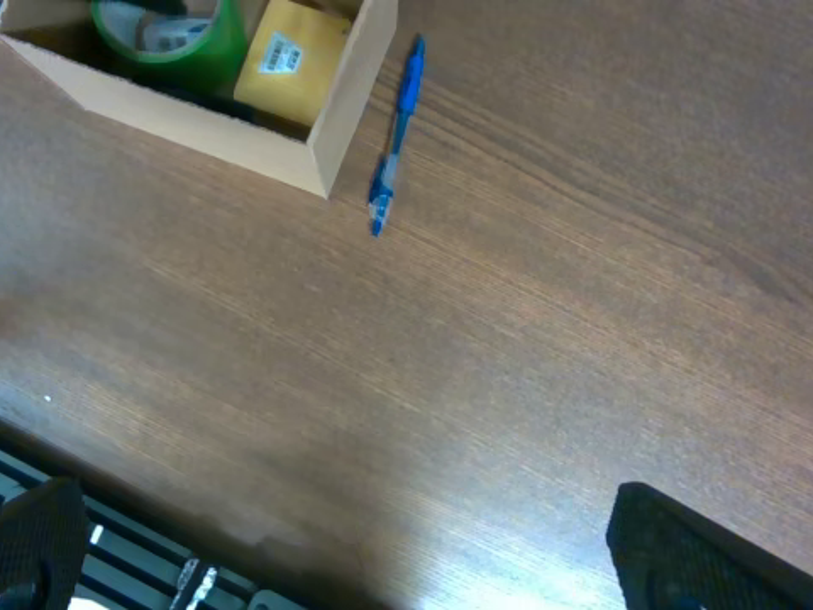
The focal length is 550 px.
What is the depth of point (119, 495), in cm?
37.8
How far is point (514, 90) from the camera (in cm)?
38.7
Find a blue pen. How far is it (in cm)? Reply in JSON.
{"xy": [380, 200], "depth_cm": 37.9}
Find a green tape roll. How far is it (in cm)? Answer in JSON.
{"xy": [199, 66], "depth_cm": 36.1}
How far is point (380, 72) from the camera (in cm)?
39.2
